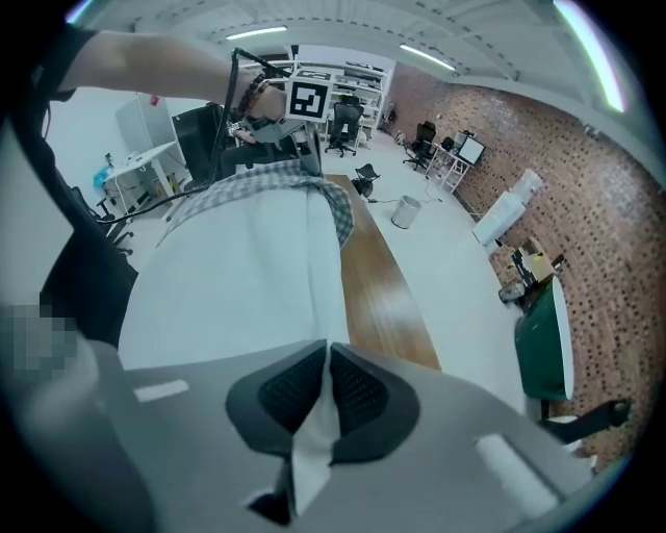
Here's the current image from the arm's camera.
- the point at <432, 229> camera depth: 180 cm
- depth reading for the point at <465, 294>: 129 cm
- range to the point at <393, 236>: 160 cm
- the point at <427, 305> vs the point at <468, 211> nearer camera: The point at <427, 305>
